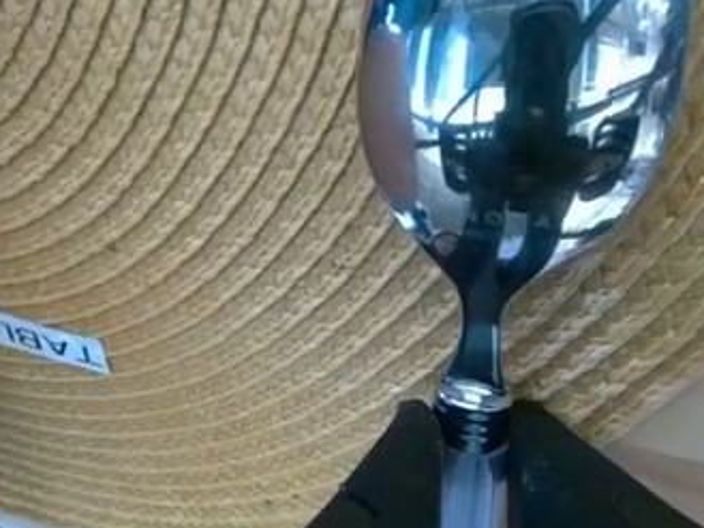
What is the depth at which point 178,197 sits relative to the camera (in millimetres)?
115

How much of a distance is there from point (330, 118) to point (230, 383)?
59mm

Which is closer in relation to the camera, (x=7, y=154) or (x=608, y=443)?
(x=608, y=443)

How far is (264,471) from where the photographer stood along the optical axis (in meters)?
0.140

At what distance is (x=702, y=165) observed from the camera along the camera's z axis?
7.7 centimetres

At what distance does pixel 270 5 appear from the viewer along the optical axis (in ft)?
0.308

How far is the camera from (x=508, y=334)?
98 millimetres

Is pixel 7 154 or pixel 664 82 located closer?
pixel 664 82

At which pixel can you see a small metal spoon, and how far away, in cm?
(529, 75), 7.3 cm

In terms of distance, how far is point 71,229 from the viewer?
129 millimetres

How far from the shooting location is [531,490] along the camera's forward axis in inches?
3.09

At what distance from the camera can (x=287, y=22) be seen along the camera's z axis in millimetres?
93

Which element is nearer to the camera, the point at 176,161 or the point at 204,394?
the point at 176,161

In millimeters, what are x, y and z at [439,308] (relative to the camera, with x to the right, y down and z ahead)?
(13, 7, 104)

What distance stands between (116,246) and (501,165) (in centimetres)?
7.7

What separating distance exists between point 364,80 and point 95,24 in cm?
4.7

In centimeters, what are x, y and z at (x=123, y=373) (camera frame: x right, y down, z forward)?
(-4.6, 2.2, 14.4)
